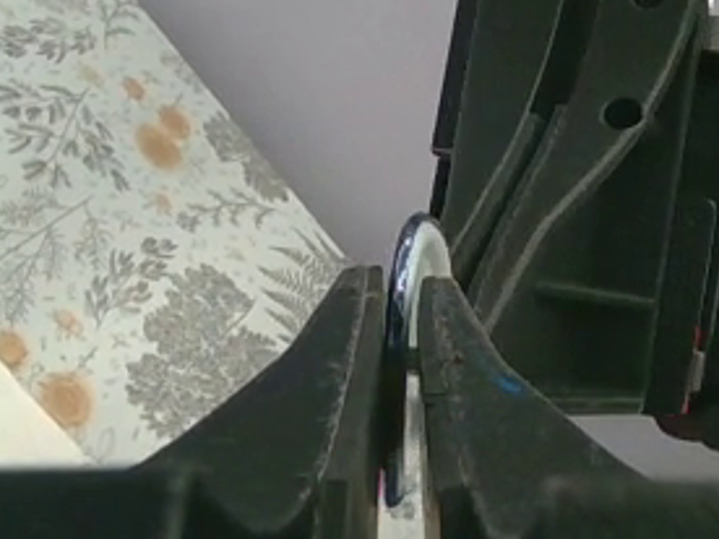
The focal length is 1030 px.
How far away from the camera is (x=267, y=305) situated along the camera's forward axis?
720 millimetres

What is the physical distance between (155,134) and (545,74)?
55.0 cm

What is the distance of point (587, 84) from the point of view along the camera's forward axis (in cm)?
21.5

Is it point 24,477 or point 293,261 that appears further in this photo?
point 293,261

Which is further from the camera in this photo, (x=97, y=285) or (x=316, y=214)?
(x=316, y=214)

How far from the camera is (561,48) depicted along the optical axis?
8.84 inches

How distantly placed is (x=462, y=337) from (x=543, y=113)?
0.113 meters

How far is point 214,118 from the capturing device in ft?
2.650

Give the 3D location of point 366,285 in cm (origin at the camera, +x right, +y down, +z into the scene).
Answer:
(0.1, 0.2, 13.7)

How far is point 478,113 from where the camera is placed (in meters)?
0.217

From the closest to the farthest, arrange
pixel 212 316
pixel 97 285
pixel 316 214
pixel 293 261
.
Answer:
1. pixel 97 285
2. pixel 212 316
3. pixel 293 261
4. pixel 316 214

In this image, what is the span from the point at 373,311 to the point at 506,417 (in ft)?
0.126

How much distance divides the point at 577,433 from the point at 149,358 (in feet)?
1.763

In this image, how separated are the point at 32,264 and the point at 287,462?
0.528 metres

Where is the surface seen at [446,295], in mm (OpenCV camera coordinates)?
(11, 3, 133)

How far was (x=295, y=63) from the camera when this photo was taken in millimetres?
834

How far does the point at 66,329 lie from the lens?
572mm

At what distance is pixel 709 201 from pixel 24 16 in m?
0.583

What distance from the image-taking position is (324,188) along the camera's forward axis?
86.4cm

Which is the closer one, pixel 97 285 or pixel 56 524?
pixel 56 524

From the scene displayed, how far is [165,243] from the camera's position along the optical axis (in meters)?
0.679

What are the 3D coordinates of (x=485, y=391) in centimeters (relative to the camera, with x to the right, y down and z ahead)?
(1.2, 1.2, 9.9)

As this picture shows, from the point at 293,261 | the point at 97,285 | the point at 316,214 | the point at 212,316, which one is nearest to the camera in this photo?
the point at 97,285
